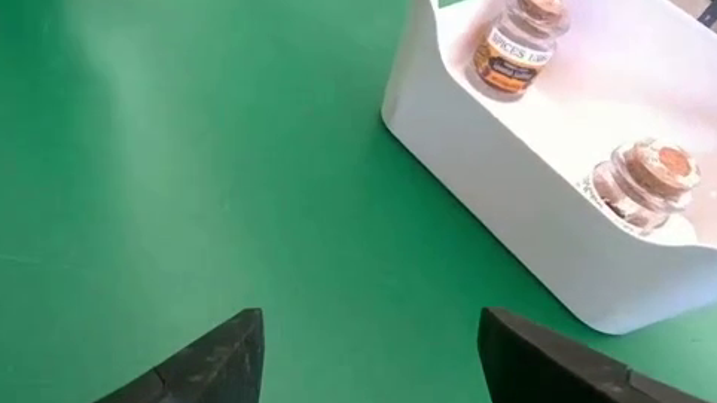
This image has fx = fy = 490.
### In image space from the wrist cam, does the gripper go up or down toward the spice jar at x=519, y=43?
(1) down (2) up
2

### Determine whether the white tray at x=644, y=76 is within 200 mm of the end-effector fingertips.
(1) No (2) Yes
1

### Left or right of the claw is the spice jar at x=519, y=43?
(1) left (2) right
2

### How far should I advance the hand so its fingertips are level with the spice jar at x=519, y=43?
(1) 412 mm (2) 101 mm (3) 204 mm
3

